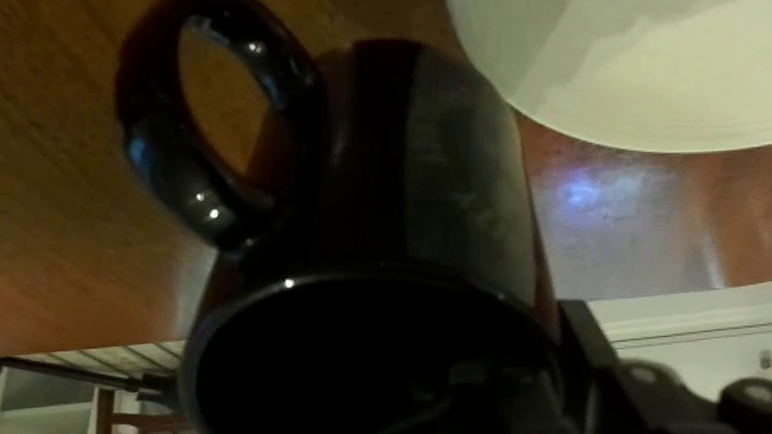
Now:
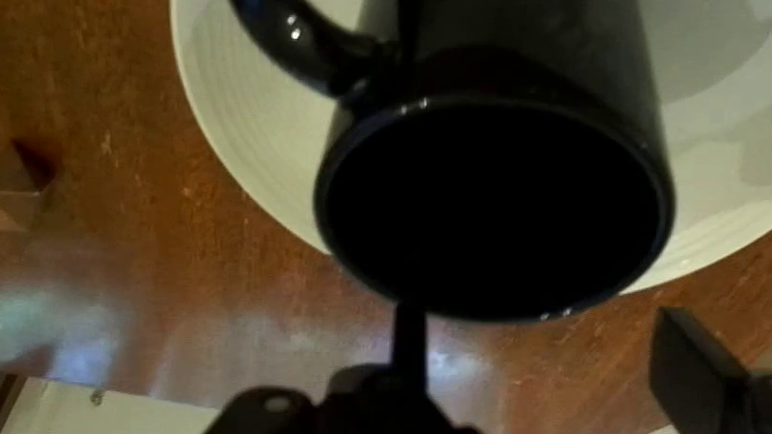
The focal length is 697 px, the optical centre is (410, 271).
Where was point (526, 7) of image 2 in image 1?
moved
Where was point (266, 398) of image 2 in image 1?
on the gripper
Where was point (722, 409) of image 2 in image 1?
on the gripper
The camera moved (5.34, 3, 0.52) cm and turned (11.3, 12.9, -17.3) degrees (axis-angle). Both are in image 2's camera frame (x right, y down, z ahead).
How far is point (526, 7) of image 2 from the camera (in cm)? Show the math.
In image 1: it moved, so can't triangulate
Depth ≈ 13.1 cm
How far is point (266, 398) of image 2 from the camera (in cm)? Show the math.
In image 1: it moves with the camera, so can't triangulate
Depth ≈ 11.5 cm
